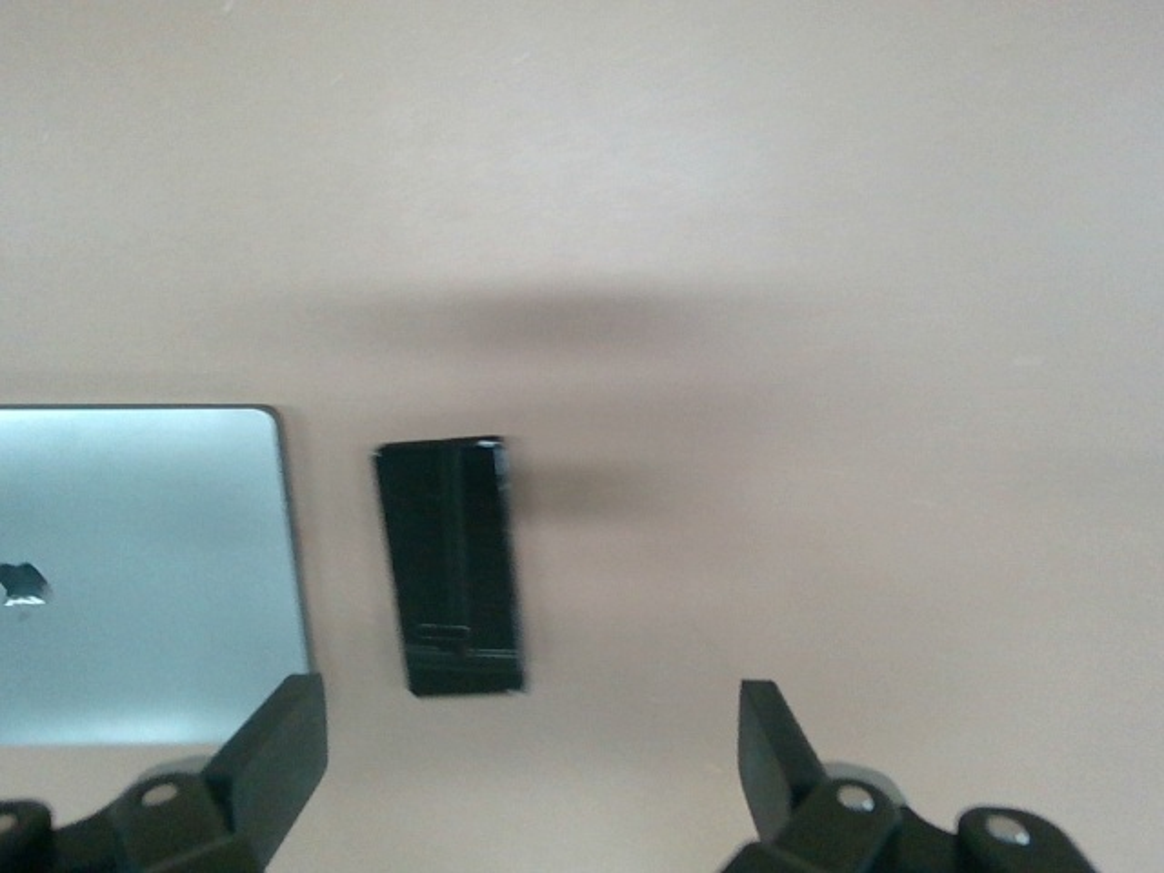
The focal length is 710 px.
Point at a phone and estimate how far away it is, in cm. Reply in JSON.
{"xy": [451, 566], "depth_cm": 40.2}
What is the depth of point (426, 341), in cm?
37.3
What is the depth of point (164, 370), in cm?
37.5
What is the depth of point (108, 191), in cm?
35.1
